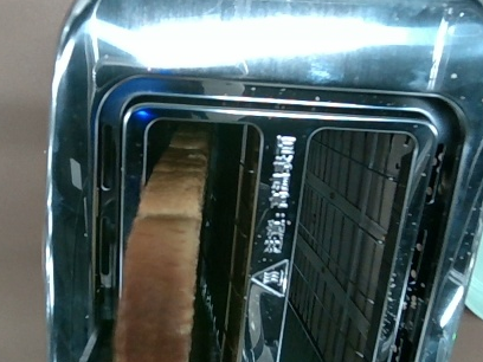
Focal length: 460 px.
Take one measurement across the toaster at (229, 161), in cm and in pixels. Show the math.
Real span ≈ 14.8 cm
Endpoints: (51, 121), (482, 218)
Span in pixels = √((482 - 51)² + (218 - 121)²) = 442 px
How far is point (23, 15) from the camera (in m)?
0.300
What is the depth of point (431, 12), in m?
0.137
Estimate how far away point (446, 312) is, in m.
0.165
